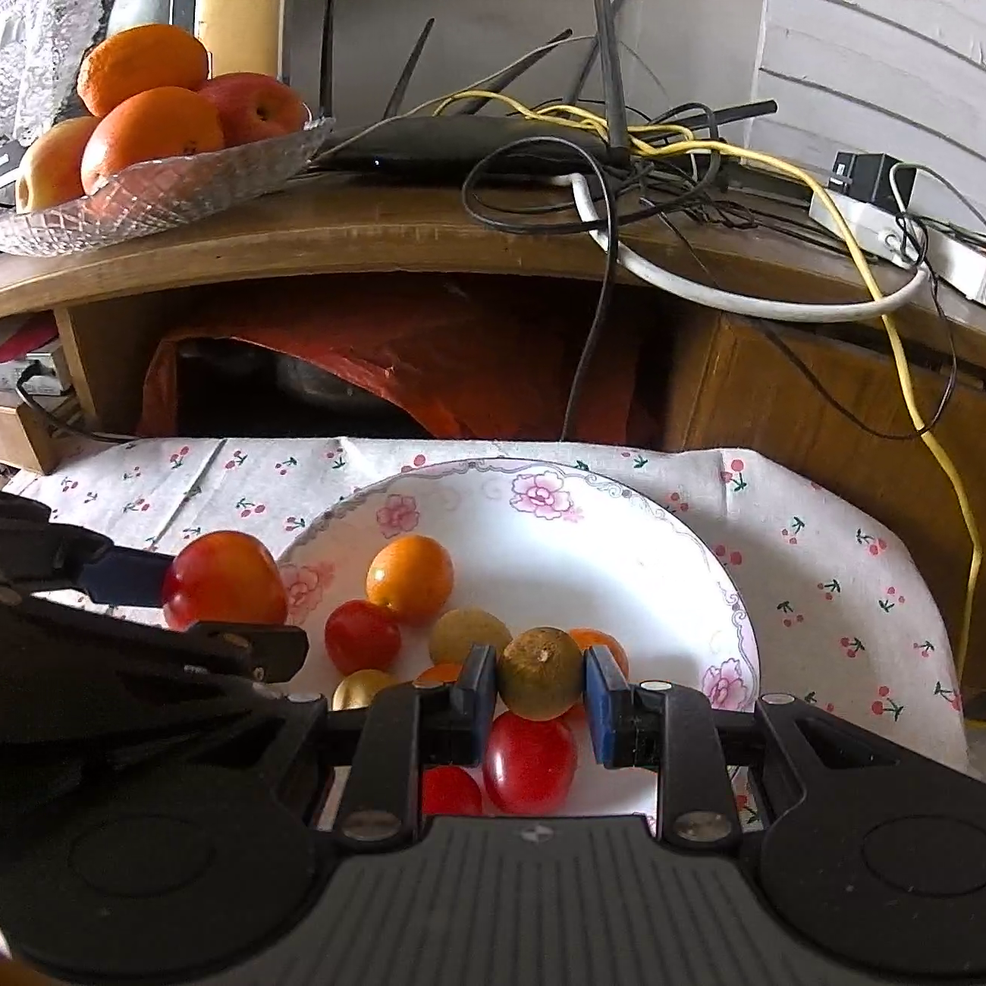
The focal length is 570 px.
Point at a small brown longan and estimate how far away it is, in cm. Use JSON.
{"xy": [540, 672], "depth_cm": 13.5}
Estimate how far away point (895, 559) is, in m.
0.239
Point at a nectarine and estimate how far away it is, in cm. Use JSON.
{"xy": [225, 581], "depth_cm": 15.3}
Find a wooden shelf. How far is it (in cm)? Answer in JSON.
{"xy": [381, 236], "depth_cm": 21.5}
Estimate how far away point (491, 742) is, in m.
0.163
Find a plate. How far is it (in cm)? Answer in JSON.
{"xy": [608, 547], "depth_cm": 23.8}
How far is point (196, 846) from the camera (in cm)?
4.6
